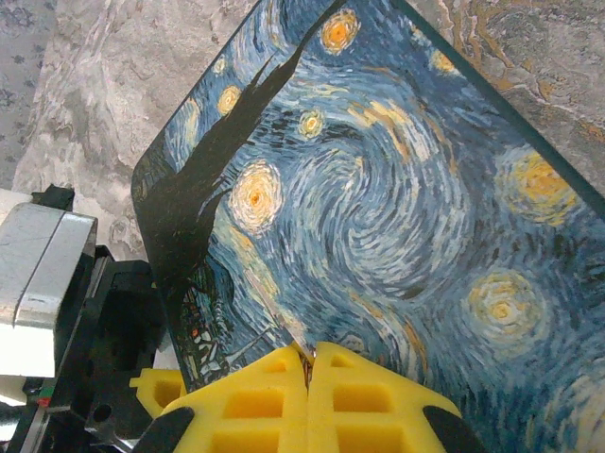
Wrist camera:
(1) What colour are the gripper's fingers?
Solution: Bright yellow
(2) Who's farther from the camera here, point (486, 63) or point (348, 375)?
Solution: point (486, 63)
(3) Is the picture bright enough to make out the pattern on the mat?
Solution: Yes, the lighting is bright enough to see the swirling pattern clearly.
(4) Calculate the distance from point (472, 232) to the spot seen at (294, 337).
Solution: 5.3 centimeters
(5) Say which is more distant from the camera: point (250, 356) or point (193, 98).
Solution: point (193, 98)
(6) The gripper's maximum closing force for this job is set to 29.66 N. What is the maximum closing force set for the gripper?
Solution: The maximum closing force is set to 29.66 N.
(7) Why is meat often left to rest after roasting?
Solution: Resting lets the juices settle back through the meat so it stays moist when cut.
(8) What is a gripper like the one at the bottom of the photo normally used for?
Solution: It is used to grasp, hold and move objects.
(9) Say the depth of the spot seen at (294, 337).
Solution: 10.0 centimeters
